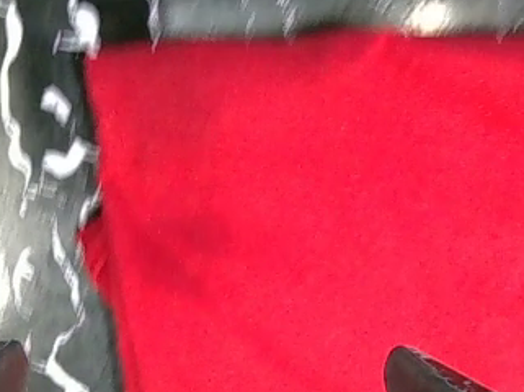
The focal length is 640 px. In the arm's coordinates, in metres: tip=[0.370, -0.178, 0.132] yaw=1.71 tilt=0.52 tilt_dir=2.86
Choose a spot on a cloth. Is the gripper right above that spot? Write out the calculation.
Cloth: pixel (325, 200)
Where the gripper would land: (147, 226)
Error right in the image: about 0.071 m
Error up in the image: about 0.007 m
Image right, in the arm's axes = (cos(yaw), sin(yaw)) = (cos(1.71), sin(1.71)) = (-0.139, 0.990)
Image up, in the arm's axes = (-sin(yaw), cos(yaw)) = (-0.990, -0.139)
Move = error right * image right + error up * image up = 0.071 * (-0.139, 0.990) + 0.007 * (-0.990, -0.139) = (-0.017, 0.069) m
Goal = tip + move = (0.370, -0.178) + (-0.017, 0.069) = (0.353, -0.109) m
Distance to move = sqrt((-0.017)^2 + 0.069^2) = 0.071 m
Lined up (within 0.02 m)? 0.071 >= 0.02, so no
